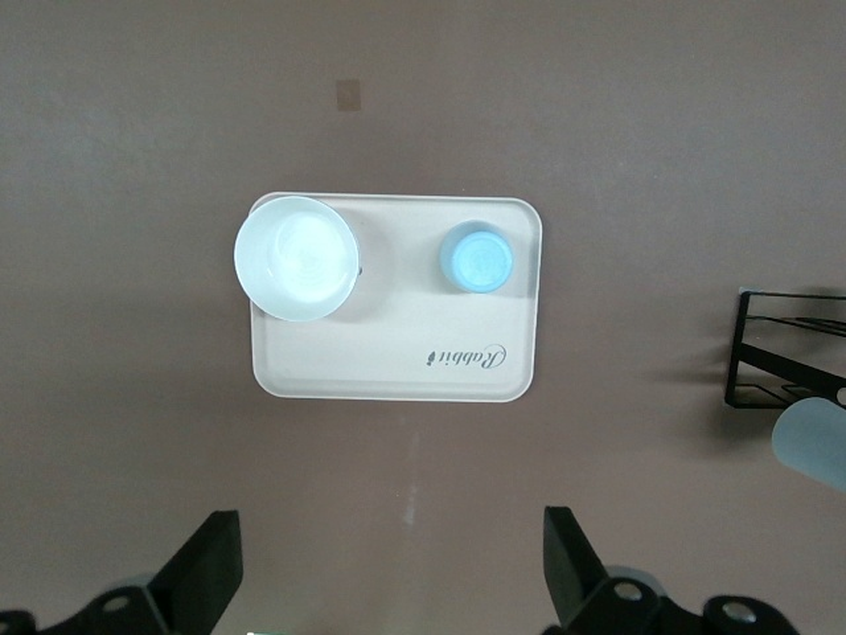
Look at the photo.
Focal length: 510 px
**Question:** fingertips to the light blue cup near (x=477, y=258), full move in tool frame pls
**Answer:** Right: 2.2 in, up: 3.7 in, forward: 12.0 in.

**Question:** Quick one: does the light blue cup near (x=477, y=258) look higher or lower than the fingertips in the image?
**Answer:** Higher.

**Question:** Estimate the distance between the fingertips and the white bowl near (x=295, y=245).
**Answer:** About 16.1 in.

